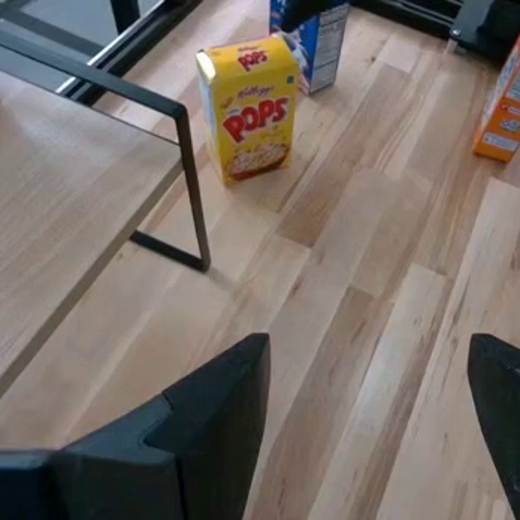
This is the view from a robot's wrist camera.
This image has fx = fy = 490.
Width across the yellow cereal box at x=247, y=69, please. about 7.7 cm
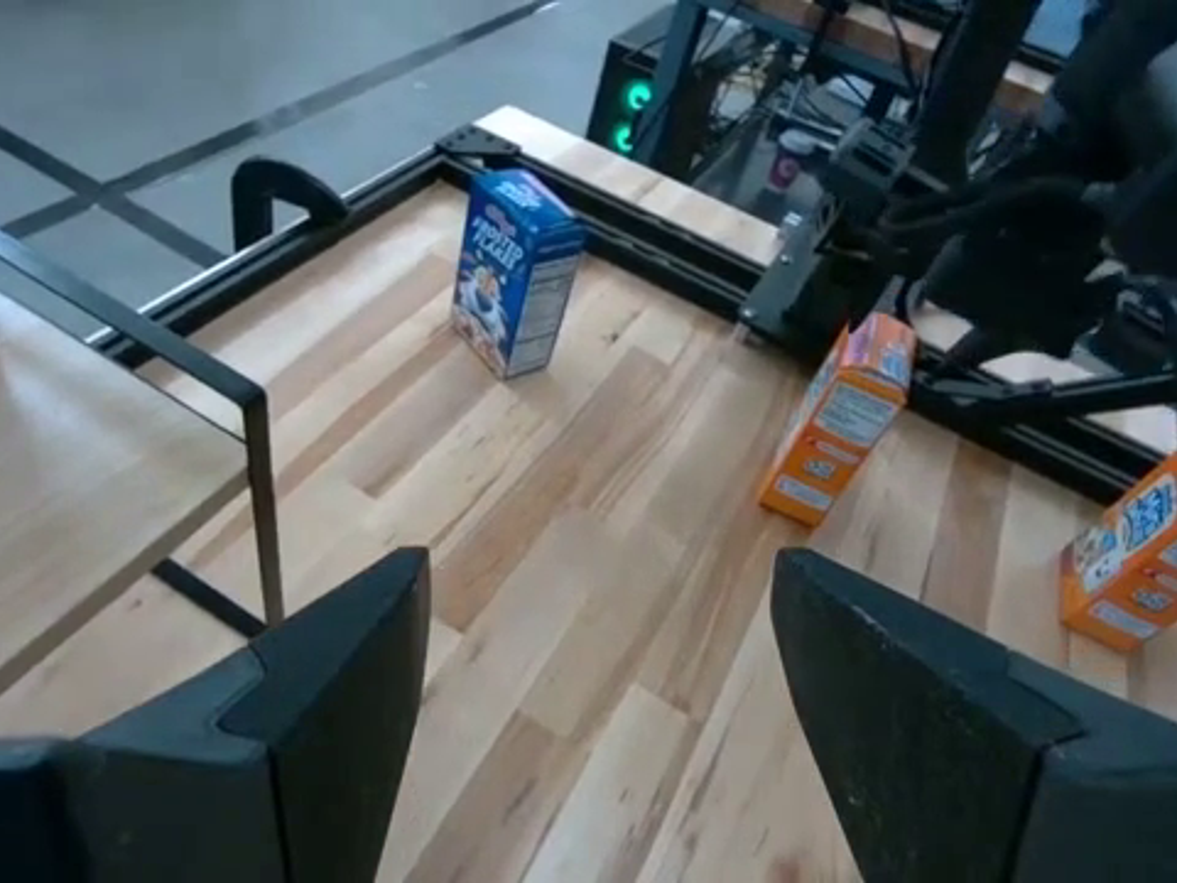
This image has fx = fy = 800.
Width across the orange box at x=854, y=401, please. about 4.8 cm
